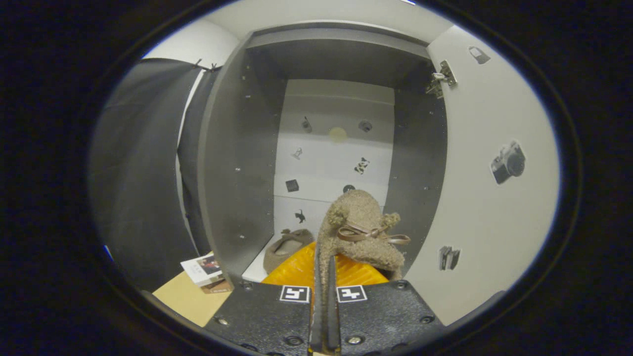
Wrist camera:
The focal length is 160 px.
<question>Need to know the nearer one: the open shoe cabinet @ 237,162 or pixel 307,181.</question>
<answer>The open shoe cabinet @ 237,162</answer>
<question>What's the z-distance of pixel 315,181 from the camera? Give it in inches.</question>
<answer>18.1 inches</answer>
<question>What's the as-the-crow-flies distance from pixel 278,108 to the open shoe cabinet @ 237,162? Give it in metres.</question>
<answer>0.242 metres</answer>
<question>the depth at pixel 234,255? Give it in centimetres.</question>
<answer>25.6 centimetres</answer>
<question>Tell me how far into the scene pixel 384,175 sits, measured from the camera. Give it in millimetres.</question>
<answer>443 millimetres</answer>
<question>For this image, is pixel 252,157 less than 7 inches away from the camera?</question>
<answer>No</answer>
